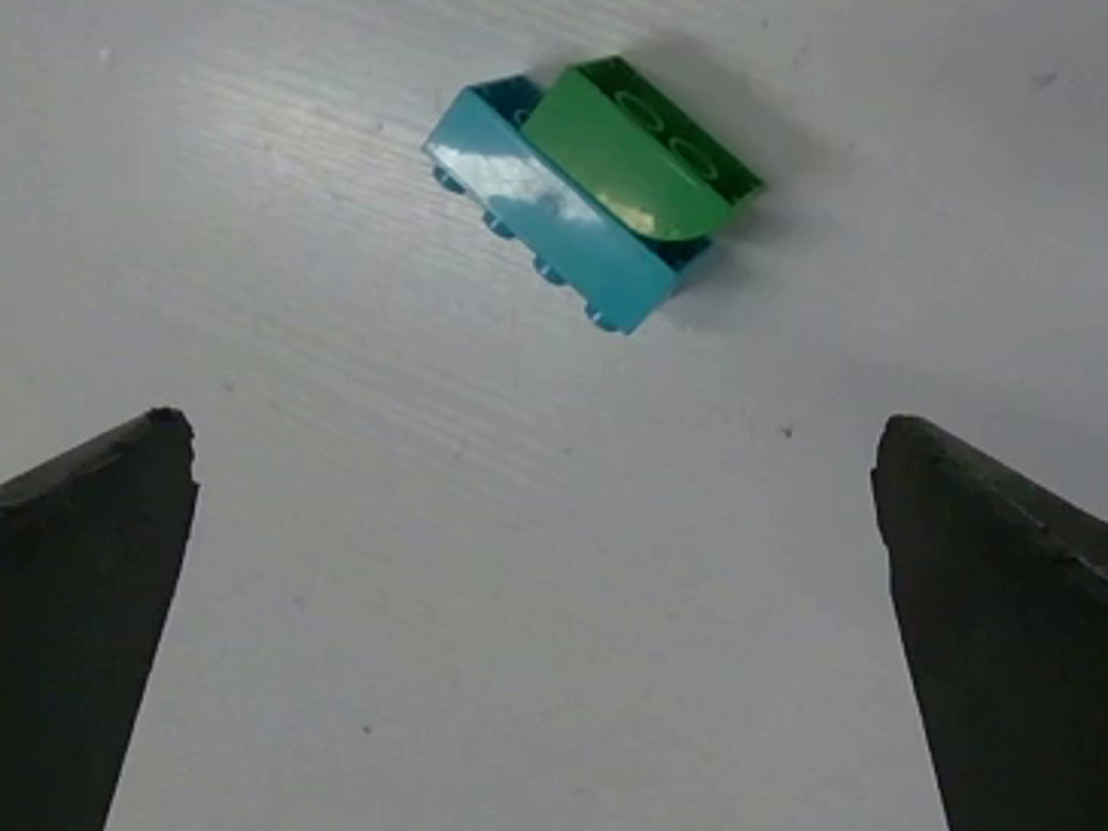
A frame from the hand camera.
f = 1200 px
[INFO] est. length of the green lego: 4.6cm.
